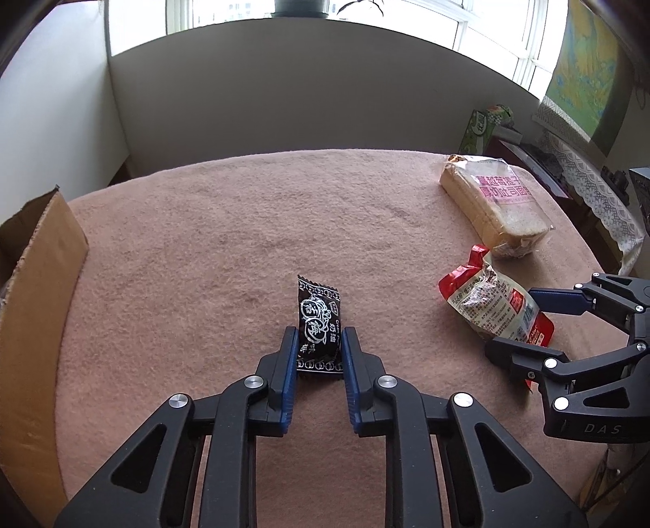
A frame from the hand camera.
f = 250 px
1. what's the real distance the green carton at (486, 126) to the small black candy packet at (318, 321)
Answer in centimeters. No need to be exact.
It comes to 89 cm.
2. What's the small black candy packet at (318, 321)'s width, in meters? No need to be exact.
My estimate is 0.02 m.
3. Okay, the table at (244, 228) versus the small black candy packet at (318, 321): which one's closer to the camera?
The small black candy packet is closest.
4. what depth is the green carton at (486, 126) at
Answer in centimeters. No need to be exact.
About 60 cm from the camera.
